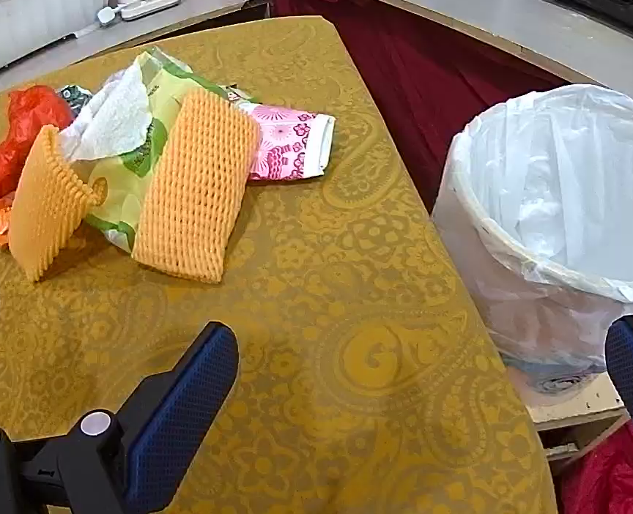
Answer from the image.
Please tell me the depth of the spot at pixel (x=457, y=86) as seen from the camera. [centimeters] about 70.2 centimeters
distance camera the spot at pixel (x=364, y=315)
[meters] about 0.278 meters
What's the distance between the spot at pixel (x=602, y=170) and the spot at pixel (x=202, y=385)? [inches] about 18.5 inches
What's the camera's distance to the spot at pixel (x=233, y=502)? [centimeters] about 21.1 centimeters
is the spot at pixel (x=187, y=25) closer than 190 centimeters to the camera yes
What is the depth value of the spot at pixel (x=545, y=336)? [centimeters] about 31.2 centimeters
